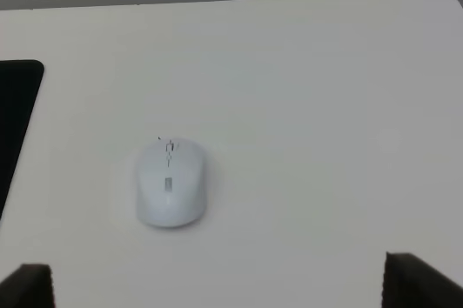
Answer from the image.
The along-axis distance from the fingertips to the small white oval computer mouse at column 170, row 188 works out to 28.7 cm.
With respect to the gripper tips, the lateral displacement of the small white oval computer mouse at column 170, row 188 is 2.0 cm left.
